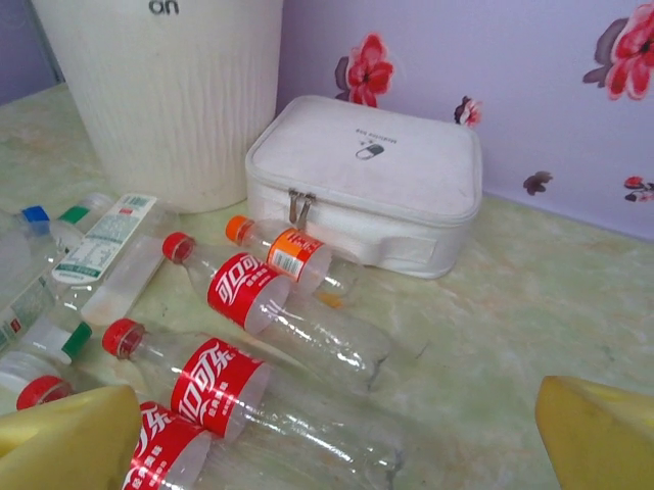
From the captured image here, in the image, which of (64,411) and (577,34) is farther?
(577,34)

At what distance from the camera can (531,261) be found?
486mm

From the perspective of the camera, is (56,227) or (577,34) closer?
(56,227)

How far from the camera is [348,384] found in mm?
313

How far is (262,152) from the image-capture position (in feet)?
1.430

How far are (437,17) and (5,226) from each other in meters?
0.542

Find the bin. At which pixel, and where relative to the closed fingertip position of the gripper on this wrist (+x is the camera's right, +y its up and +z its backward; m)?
(174, 92), offset (-0.150, 0.183, -0.285)

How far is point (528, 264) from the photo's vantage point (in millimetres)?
481

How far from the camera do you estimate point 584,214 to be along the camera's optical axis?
0.584m

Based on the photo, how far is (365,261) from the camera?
414 mm

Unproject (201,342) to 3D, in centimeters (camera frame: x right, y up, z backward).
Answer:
(-9.5, -7.2, -29.4)

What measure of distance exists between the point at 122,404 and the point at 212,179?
0.404m

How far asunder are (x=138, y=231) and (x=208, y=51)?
0.179 metres

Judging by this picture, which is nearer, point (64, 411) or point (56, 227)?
point (64, 411)

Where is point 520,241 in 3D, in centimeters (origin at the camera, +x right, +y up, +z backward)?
(24.7, 0.6, -51.3)

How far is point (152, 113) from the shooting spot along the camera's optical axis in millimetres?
389

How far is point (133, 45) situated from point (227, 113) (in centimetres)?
10.6

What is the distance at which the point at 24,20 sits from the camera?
2.287 feet
